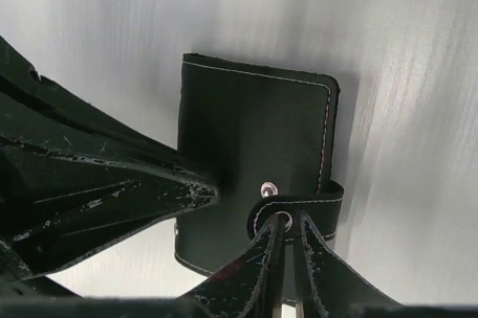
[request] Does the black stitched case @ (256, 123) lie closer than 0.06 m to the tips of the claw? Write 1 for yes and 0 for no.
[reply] 1
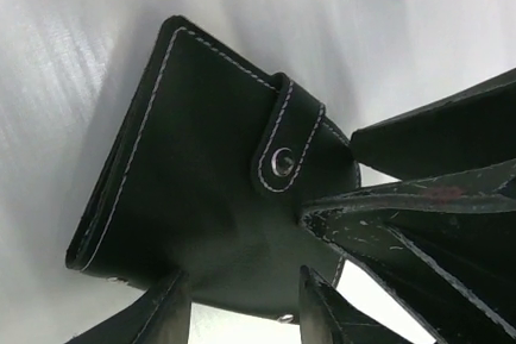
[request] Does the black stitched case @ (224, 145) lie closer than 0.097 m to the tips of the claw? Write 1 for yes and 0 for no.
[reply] 1
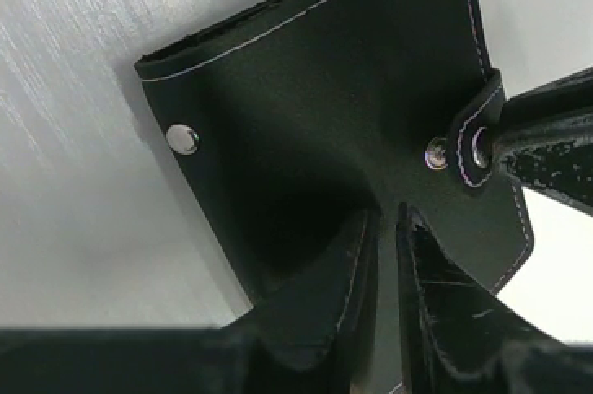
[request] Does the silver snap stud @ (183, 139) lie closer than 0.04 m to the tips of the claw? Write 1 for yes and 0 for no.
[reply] 0
